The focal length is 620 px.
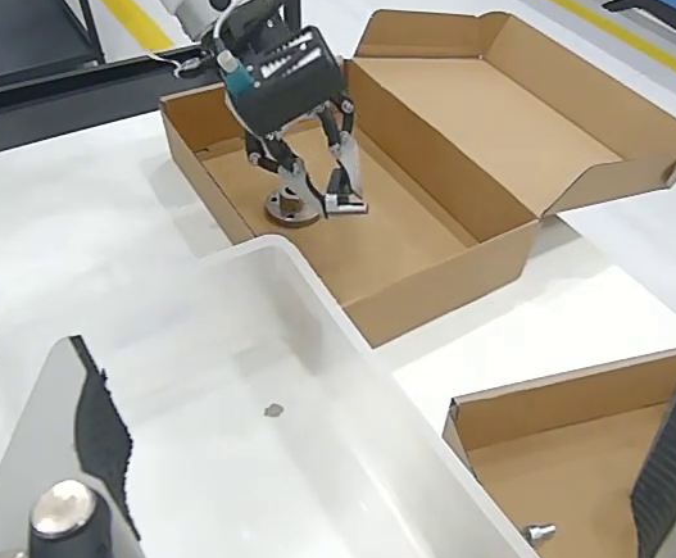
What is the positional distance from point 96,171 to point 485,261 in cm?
38.1

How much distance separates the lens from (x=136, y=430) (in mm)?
438

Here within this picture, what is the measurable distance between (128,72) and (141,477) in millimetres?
855

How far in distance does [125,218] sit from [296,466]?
28.7 centimetres

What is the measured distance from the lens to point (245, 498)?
0.407 meters

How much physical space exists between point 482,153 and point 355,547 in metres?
0.363

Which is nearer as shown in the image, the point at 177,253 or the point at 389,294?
the point at 389,294

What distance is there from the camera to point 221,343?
18.99 inches

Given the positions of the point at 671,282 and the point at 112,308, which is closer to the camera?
the point at 112,308

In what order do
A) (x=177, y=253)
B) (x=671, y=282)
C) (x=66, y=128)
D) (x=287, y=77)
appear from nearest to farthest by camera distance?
(x=287, y=77) → (x=177, y=253) → (x=66, y=128) → (x=671, y=282)

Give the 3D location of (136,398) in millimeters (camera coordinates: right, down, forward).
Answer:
(-142, 88, 454)

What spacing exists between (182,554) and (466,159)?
1.280 feet

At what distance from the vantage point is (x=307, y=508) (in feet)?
1.317

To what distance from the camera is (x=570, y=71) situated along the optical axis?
686 millimetres

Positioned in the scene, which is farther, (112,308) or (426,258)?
(426,258)

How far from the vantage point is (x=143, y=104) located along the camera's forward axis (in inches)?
40.29

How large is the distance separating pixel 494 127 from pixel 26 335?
454mm

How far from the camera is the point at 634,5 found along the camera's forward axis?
2128mm

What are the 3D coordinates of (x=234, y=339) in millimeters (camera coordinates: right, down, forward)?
(-81, 51, 485)

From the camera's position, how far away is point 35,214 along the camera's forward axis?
582 mm

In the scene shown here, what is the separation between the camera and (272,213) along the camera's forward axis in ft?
1.894

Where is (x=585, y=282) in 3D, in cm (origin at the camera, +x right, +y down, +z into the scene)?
(21.9, 1.0, 53.4)

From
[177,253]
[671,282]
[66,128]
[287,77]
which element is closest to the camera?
[287,77]
